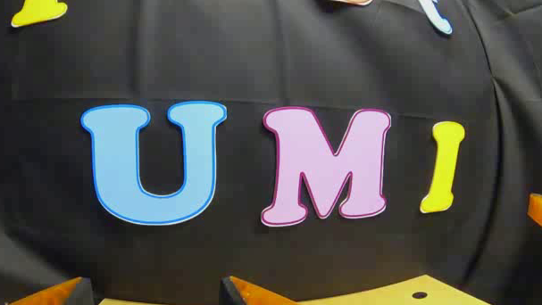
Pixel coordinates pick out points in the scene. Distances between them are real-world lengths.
[INFO] the point at (249, 150) distance from the point at (254, 248): 29.6cm
[INFO] the point at (106, 63) observed depth: 55.3cm
[INFO] farther item, the point at (145, 146) vs the point at (254, 248): the point at (254, 248)
[INFO] the point at (242, 117) distance to camera: 67.9cm
[INFO] the point at (104, 0) distance from lens: 54.4cm
[INFO] distance camera to the point at (249, 150): 68.8cm
[INFO] Euclidean the point at (145, 146)–the point at (106, 63): 24.7cm
